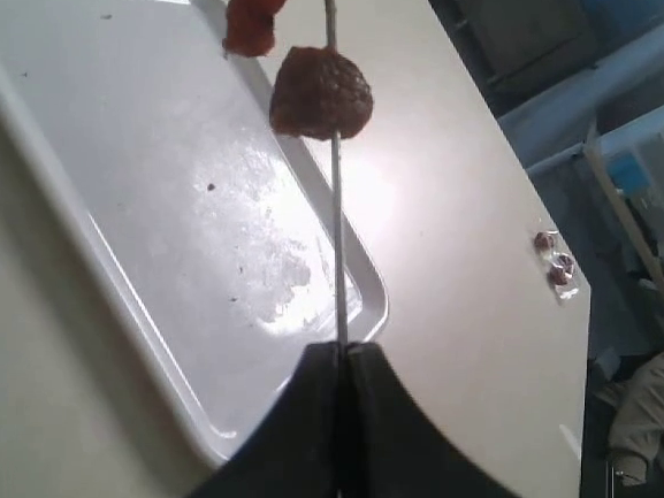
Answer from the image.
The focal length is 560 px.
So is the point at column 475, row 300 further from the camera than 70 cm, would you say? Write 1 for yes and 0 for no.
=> 0
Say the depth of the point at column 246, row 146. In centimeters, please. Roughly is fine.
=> 34 cm
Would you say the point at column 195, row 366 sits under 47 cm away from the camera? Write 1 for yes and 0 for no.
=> 1
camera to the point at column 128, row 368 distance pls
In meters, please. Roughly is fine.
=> 0.23 m
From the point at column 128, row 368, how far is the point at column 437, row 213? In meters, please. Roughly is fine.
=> 0.37 m
